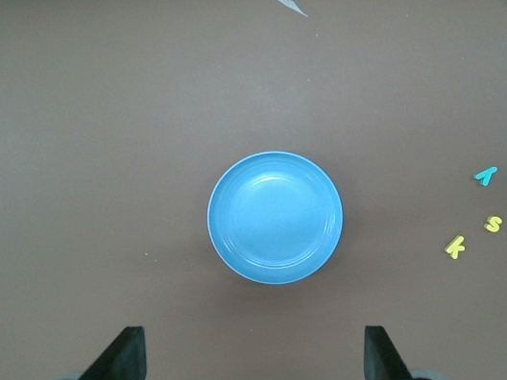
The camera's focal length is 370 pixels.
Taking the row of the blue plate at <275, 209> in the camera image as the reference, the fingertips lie below it.
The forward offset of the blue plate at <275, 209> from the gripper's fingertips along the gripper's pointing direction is 15.6 inches.
